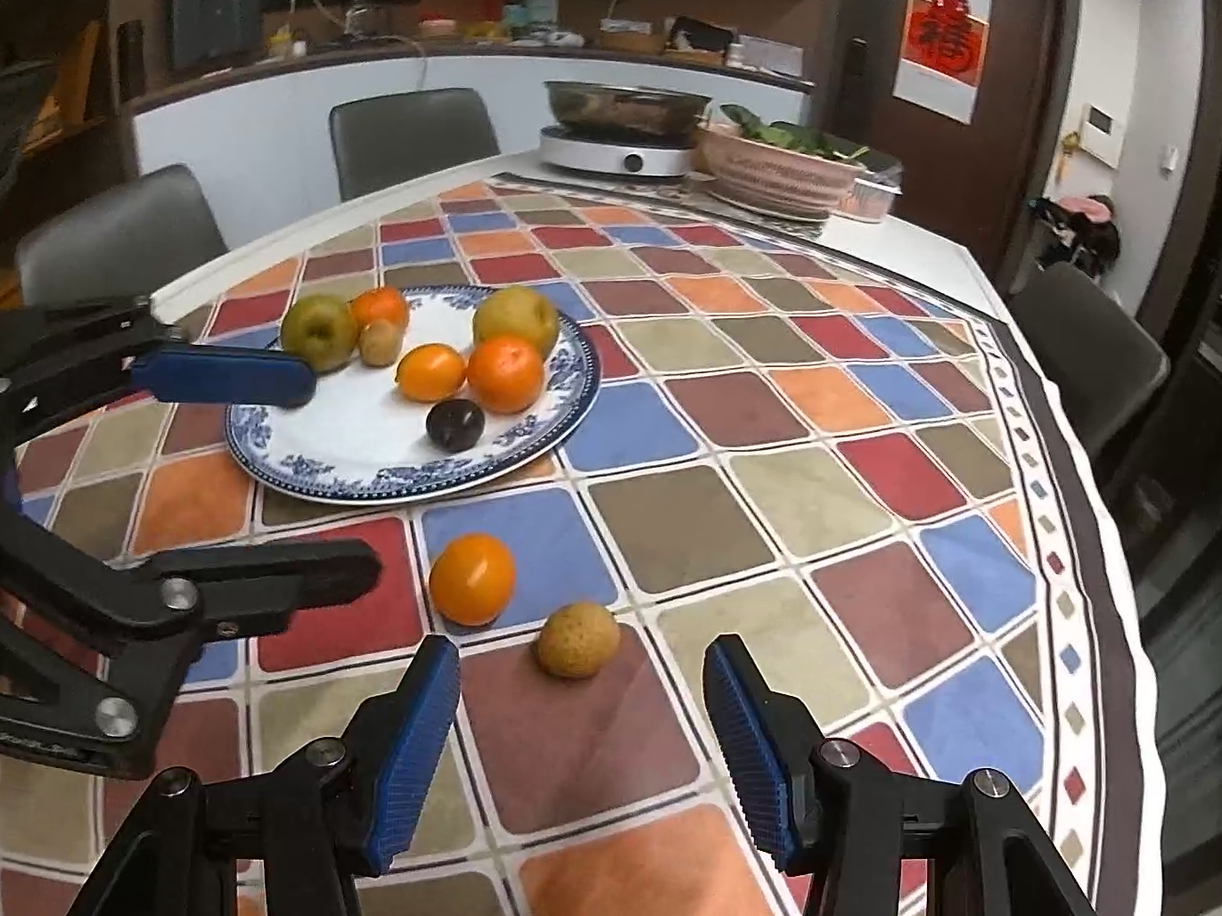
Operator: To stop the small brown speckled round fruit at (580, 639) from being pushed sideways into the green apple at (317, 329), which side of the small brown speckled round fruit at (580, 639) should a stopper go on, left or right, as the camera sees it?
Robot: left
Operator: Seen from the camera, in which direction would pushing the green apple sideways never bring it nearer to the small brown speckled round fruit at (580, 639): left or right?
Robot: left
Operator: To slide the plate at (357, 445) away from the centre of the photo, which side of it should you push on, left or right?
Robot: right
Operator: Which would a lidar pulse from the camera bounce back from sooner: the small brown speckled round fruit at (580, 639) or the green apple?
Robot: the small brown speckled round fruit
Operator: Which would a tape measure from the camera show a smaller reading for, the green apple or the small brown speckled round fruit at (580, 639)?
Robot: the small brown speckled round fruit
